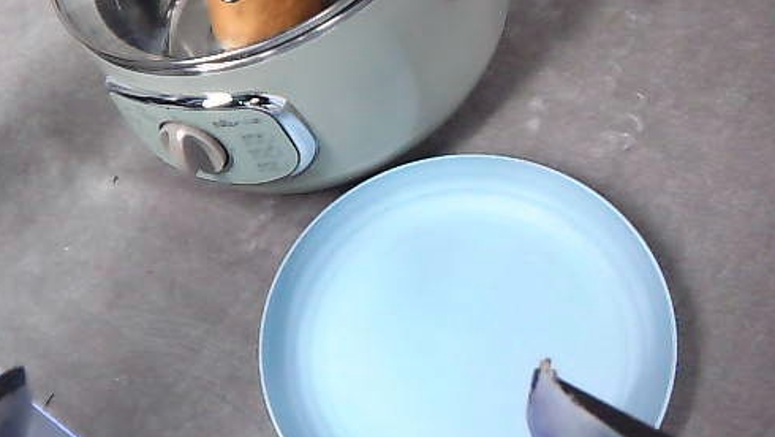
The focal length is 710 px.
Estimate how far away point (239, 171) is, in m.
0.391
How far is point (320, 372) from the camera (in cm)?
38.6
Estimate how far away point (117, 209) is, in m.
0.498
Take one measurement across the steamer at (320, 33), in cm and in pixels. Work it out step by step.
Physical size ≈ 23.3 cm
Endpoints: (71, 33), (500, 33)
Size in the image = 500 - 71 = 429 px
